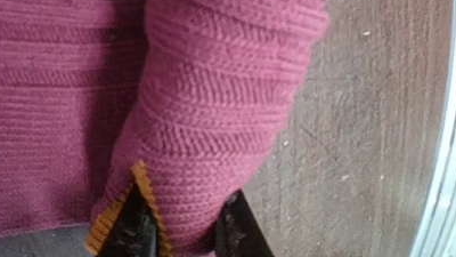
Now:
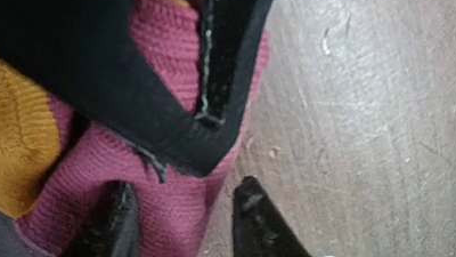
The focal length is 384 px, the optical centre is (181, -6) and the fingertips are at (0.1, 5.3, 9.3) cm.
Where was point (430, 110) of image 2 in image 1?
[315, 92]
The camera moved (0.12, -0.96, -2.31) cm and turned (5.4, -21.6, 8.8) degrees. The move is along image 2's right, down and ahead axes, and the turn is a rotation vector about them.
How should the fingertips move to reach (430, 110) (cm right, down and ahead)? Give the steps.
In image 1: (315, 92)
Lens distortion: too large to triangulate
Estimated depth: about 11.7 cm
Right of the camera: about 9.2 cm
Down from the camera: about 4.3 cm
From the fingertips = (right, down, depth) - fingertips = (9.2, 4.3, 11.7) - (0.1, 5.3, 9.3) = (9.1, -1.0, 2.4) cm
Would closing now pinch that exact spot? no
